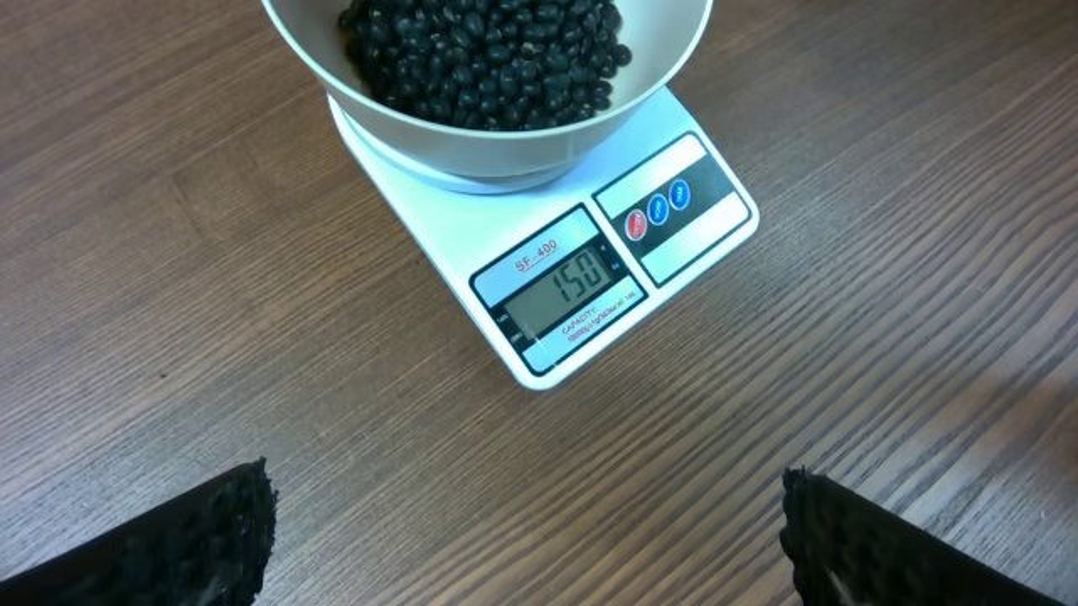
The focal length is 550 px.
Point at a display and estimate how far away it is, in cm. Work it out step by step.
Location: (578, 278)
Opposite edges: (518, 323), (601, 261)
Size in pixels = sqrt((601 - 518)^2 + (323 - 261)^2) = 104 px
Physical size: about 4.9 cm
Distance = focal length * physical size / size in pixels = 550 * 4.9 / 104 = 25.9 cm
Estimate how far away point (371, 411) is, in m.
0.25
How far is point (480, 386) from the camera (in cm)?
25.6
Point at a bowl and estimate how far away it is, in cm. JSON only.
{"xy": [664, 26], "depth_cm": 22.1}
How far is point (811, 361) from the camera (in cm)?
28.1
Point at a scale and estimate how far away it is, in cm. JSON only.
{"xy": [563, 249], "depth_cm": 25.5}
